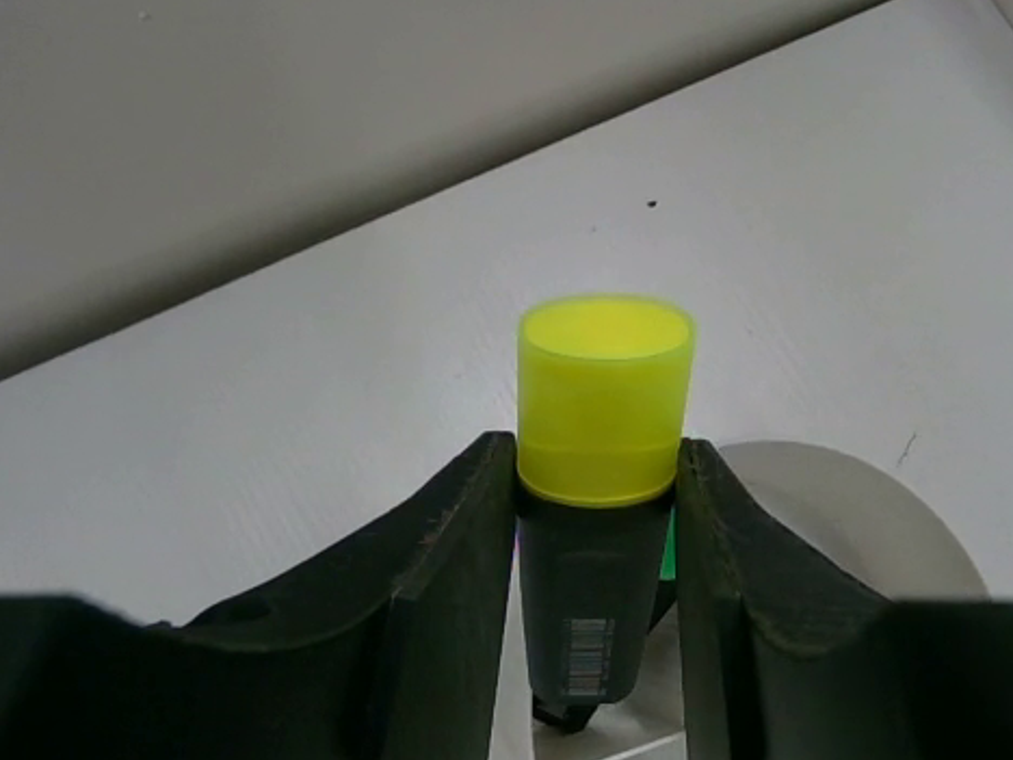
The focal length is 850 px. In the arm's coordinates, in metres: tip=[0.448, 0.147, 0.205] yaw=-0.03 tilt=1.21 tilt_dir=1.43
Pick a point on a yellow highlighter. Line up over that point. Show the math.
Yellow highlighter: pixel (604, 360)
Where the gripper would land: (592, 454)
Error right in the picture ≈ -0.006 m
Error up in the picture ≈ 0.006 m
Picture right, in the arm's axes = (cos(yaw), sin(yaw)) = (cos(-0.03), sin(-0.03)) = (1.000, -0.030)
Picture up, in the arm's axes = (-sin(yaw), cos(yaw)) = (0.030, 1.000)
Move = error right × picture right + error up × picture up = -0.006 × (1.000, -0.030) + 0.006 × (0.030, 1.000) = (-0.006, 0.006) m
Goal = tip + move = (0.448, 0.147) + (-0.006, 0.006) = (0.442, 0.153) m
Length of the move = √((-0.006)² + 0.006²) = 0.008 m
Already lined up (within 0.02 m)? 0.008 < 0.02, so yes
